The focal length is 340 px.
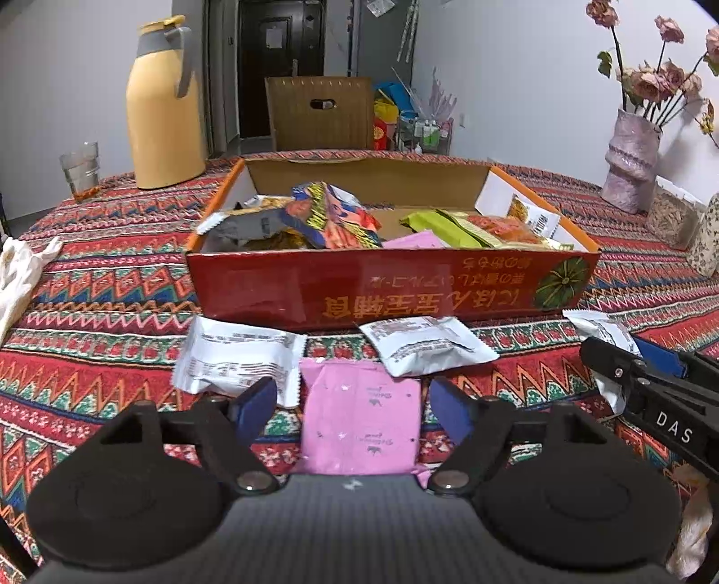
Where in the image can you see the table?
[561,395]

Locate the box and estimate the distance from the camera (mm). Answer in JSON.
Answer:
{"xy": [391, 292], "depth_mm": 228}

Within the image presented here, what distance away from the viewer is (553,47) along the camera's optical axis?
32.82 inches

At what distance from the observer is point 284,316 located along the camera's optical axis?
0.230 meters

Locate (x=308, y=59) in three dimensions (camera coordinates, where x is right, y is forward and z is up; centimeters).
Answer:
(-63.3, 373.6, 331.3)

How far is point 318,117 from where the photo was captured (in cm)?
106.0

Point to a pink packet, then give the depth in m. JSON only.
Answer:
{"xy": [359, 426], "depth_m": 0.167}

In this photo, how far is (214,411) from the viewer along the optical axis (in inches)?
3.53

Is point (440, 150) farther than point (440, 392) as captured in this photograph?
Yes

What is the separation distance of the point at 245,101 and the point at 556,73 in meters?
4.319

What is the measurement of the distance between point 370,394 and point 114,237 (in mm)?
396

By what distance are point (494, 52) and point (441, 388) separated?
1.823 meters

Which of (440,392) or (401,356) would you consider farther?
(401,356)

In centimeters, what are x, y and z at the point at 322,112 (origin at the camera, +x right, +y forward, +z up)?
(-11.2, 106.1, 66.7)

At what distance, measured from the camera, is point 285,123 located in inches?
40.55

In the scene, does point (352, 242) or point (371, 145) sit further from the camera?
point (371, 145)

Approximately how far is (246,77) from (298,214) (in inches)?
193.08

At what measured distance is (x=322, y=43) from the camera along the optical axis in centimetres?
360.8

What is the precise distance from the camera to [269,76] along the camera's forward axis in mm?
3809

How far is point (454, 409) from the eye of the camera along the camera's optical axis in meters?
0.111
